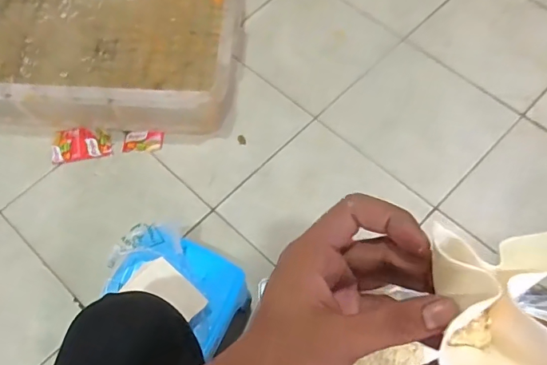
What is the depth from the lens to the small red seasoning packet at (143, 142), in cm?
94.6
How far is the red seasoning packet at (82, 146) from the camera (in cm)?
95.1
